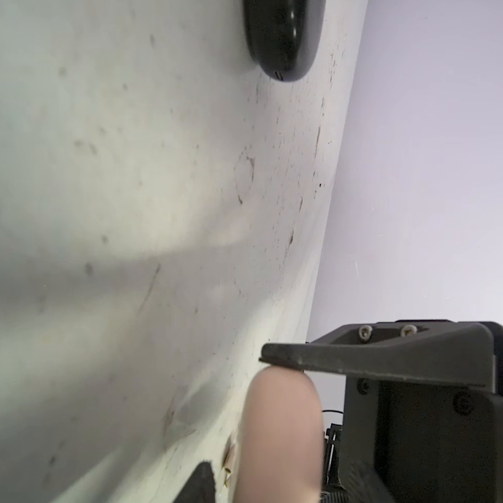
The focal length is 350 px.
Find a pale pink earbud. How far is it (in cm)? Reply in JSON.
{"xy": [274, 495], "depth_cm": 7.4}
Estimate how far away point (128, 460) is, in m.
0.095
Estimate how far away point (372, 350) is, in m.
0.108
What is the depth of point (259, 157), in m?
0.160
